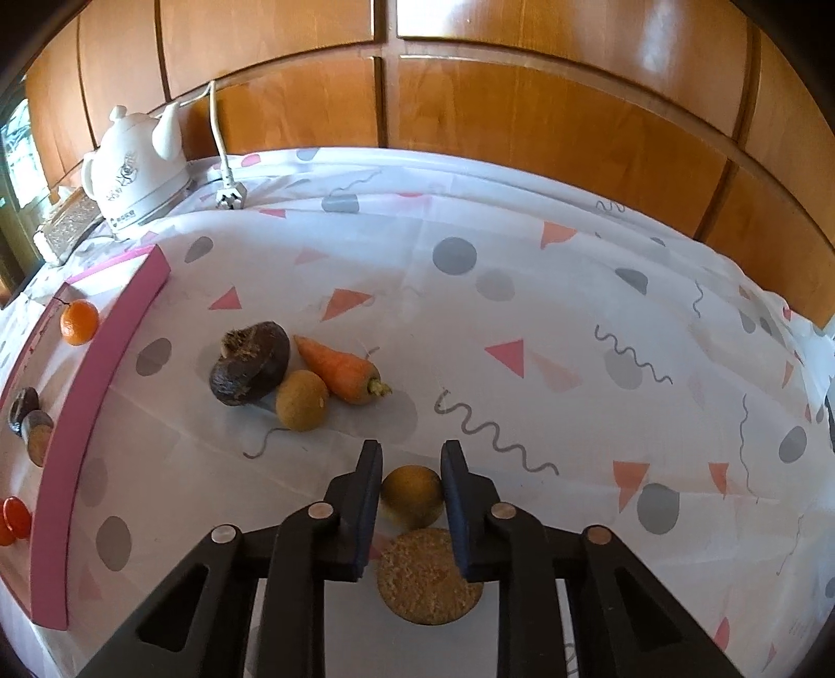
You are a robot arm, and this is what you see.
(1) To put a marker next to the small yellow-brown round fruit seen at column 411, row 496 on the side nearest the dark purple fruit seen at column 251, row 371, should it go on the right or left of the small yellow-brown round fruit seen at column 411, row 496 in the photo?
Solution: left
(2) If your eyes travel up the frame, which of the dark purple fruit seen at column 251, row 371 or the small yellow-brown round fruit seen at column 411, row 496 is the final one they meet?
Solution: the dark purple fruit
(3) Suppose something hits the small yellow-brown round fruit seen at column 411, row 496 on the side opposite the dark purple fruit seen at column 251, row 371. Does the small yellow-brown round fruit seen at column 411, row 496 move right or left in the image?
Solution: left
